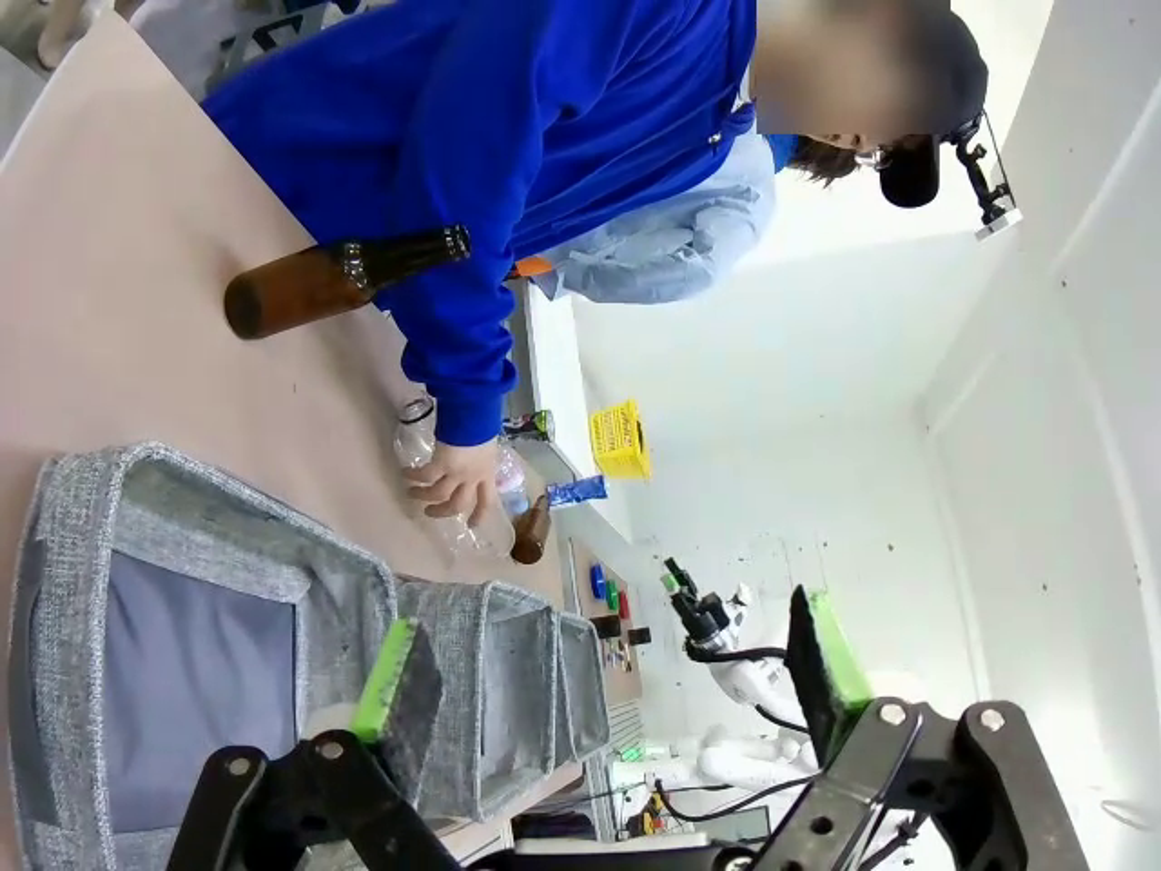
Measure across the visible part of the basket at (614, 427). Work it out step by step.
True size ≈ 27.5 cm
Edge pixels: (611, 409), (626, 478)
Size in pixels = sqrt((626 - 611)^2 + (478 - 409)^2) = 71 px
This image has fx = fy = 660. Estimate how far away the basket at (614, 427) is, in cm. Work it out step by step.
Depth = focal length * true size / size in pixels = 660 * 27.5 / 71 = 255.6 cm
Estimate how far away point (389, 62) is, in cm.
50.4
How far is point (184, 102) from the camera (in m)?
0.39
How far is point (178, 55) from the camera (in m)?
1.48
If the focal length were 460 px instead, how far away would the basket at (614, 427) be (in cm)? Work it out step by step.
Depth = focal length * true size / size in pixels = 460 * 27.5 / 71 = 178.2 cm
